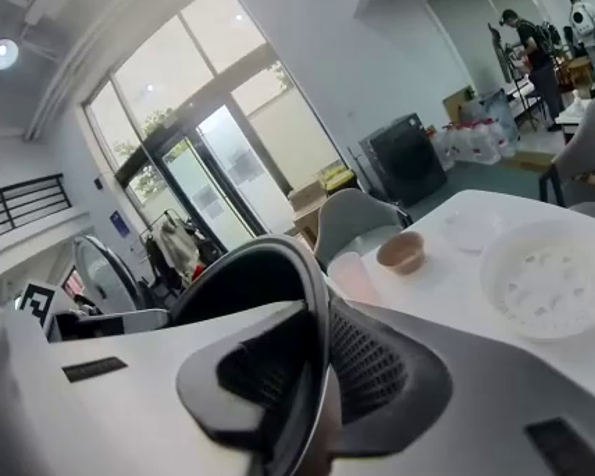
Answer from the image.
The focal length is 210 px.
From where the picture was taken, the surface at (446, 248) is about 0.45 m away.
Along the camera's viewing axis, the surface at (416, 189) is 2.28 m out.
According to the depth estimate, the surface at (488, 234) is 0.39 m from the camera.
